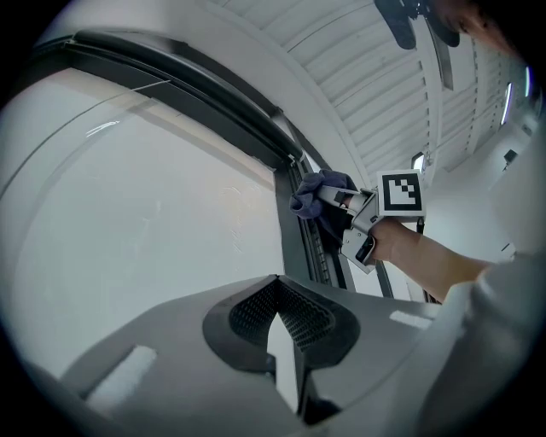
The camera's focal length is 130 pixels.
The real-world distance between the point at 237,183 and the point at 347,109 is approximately 1654 millimeters.
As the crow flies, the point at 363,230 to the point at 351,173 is 1895 millimeters.
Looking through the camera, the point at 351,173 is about 1652 millimeters away.
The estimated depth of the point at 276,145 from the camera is 325 millimeters.
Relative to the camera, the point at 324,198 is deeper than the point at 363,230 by 64 millimeters.
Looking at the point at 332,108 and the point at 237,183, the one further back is the point at 332,108.
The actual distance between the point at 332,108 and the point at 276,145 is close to 1233 millimeters.
